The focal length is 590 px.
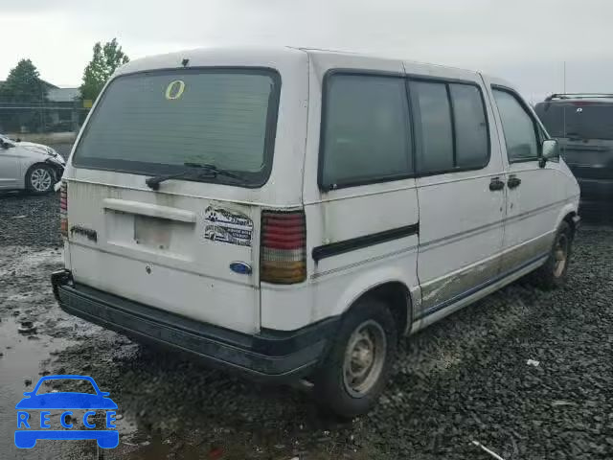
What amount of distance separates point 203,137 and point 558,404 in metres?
2.74

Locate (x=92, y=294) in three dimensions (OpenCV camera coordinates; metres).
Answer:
(-1.32, 0.40, 3.62)

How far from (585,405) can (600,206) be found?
6.35 m

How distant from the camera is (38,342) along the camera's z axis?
457cm

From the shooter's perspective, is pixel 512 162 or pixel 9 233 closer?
pixel 512 162

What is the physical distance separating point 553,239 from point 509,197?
130 centimetres

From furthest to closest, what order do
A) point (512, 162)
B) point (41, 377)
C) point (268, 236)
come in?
point (512, 162) > point (41, 377) > point (268, 236)

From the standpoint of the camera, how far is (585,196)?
28.9 ft

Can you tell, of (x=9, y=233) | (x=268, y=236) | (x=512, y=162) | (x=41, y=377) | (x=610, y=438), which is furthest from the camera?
(x=9, y=233)

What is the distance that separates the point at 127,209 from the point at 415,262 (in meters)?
1.76

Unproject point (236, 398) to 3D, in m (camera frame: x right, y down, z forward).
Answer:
(-0.44, 1.06, 3.70)

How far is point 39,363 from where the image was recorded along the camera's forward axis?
421 centimetres

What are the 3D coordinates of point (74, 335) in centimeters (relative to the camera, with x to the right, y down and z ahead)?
(-186, 85, 470)

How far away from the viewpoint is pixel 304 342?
2945 millimetres

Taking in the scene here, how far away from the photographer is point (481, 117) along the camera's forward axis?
4422 mm

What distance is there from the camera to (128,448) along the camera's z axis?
3.18 m

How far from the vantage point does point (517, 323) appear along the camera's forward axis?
512 centimetres

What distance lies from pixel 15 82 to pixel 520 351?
183 ft

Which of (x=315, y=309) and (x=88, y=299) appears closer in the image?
(x=315, y=309)

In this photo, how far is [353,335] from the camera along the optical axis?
335 centimetres

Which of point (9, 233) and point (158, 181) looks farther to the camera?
point (9, 233)

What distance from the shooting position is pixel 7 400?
12.1 feet

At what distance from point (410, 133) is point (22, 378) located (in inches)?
121
